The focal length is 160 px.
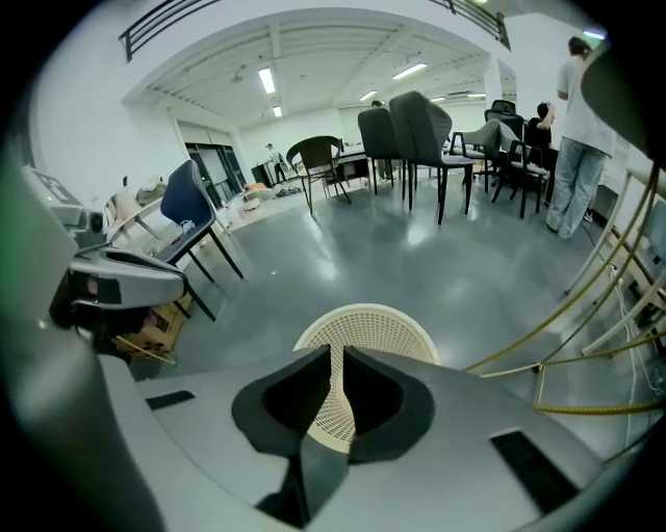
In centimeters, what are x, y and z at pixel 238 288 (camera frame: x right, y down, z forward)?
(-65.0, 12.8, 95.3)

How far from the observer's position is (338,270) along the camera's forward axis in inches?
34.05

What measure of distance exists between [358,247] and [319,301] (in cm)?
44.1

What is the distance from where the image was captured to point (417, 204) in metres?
1.310

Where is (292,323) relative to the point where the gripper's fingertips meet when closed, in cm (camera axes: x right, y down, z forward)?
(-18.6, 19.3, 56.8)

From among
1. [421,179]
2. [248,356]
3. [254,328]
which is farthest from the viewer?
[421,179]

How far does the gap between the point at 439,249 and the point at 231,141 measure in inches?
255.20

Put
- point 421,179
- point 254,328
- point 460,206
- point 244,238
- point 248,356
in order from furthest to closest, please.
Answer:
point 421,179 > point 244,238 > point 460,206 > point 254,328 > point 248,356

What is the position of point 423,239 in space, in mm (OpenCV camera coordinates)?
(552, -189, 917)

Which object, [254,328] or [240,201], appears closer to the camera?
[254,328]

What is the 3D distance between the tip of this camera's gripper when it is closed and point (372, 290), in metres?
0.638

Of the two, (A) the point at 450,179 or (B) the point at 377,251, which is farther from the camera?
(A) the point at 450,179

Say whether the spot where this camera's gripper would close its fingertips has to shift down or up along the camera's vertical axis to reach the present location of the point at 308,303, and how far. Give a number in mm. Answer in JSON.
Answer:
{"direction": "down", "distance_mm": 114}

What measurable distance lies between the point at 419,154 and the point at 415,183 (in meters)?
0.924

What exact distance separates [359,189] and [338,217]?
861 millimetres

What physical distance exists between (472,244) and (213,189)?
4874 millimetres

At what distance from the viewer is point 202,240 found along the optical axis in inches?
72.30

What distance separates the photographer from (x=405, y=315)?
1.010 ft

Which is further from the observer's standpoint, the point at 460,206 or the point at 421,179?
the point at 421,179

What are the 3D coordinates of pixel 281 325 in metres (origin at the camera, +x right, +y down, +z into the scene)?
(-0.249, 0.259, 0.676)

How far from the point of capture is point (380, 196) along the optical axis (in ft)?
5.264

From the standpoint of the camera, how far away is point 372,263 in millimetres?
852

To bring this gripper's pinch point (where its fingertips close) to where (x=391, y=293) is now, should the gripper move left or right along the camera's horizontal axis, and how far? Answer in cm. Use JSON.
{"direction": "right", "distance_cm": 25.8}

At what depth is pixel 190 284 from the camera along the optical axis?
1160 millimetres

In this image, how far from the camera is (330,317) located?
1.154 ft

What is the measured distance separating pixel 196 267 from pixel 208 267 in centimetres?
31.4

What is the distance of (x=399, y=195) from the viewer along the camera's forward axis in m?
1.539
